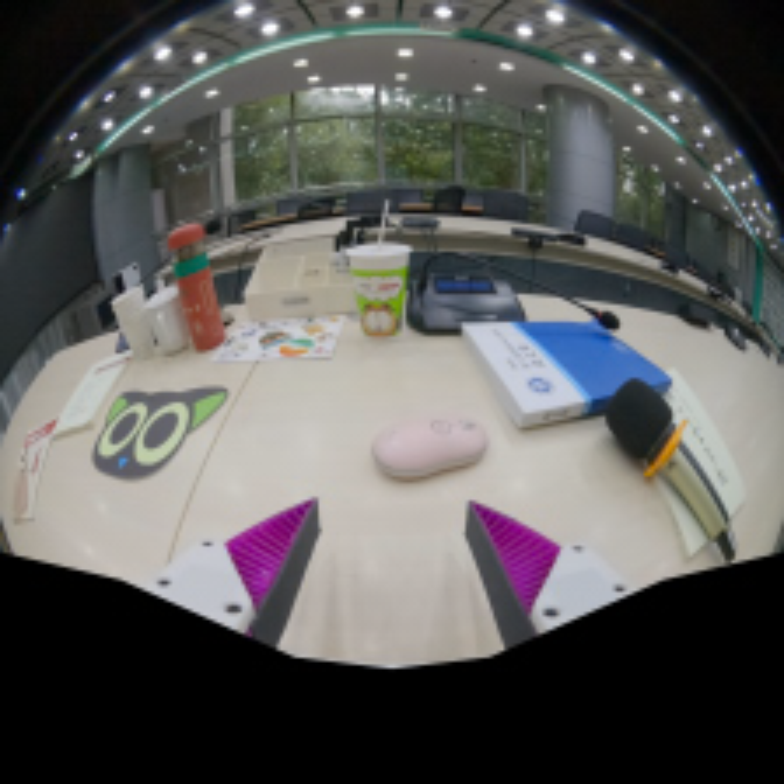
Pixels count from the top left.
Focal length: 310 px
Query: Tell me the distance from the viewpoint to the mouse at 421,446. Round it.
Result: 25 cm.
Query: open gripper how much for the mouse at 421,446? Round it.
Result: 5 cm.
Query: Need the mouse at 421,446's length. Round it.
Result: 10 cm.
